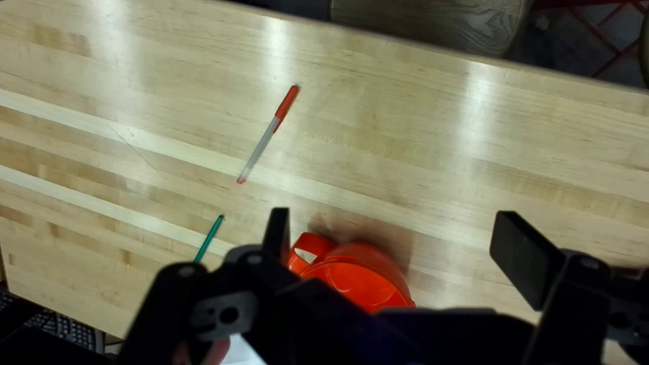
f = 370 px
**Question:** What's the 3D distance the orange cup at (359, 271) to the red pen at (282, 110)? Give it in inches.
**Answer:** approximately 8.9 inches

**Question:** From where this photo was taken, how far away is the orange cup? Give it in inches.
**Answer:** approximately 19.0 inches

